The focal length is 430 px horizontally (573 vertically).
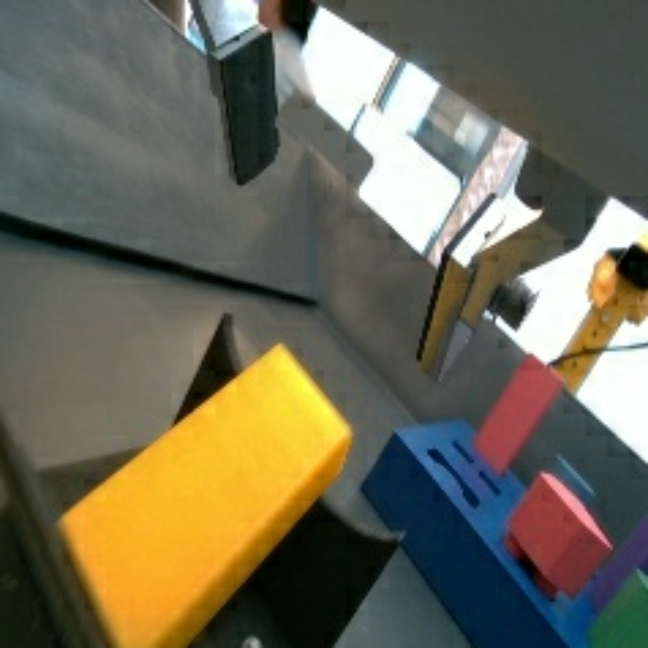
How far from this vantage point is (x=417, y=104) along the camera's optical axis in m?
2.814

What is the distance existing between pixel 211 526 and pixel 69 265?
0.778 feet

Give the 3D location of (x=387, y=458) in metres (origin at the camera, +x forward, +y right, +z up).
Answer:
(0.350, 0.053, -0.083)

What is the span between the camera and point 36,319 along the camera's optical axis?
0.247 metres

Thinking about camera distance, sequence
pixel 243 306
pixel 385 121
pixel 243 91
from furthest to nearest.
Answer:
pixel 385 121 → pixel 243 306 → pixel 243 91

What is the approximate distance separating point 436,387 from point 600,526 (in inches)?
8.77

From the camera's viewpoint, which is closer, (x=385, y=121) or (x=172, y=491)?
(x=172, y=491)

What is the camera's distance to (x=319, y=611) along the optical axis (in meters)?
0.188

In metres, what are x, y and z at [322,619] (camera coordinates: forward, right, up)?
(0.187, -0.001, -0.098)

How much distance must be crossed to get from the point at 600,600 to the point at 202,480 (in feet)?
1.197

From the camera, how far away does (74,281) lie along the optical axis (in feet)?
0.985

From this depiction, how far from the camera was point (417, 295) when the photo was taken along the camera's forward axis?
24.47 inches

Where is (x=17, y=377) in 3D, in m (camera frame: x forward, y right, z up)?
(0.211, -0.155, -0.020)

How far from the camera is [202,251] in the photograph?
1.467ft

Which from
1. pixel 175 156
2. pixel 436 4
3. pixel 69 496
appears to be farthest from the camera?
pixel 175 156

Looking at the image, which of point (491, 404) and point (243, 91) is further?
point (491, 404)

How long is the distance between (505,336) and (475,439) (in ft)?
0.486

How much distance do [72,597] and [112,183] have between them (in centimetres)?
30.2

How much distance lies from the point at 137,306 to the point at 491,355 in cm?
45.0

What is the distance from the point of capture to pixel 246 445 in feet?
0.546

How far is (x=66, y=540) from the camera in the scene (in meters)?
0.136

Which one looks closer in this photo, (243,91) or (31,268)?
(243,91)

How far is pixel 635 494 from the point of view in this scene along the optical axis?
49.1 cm
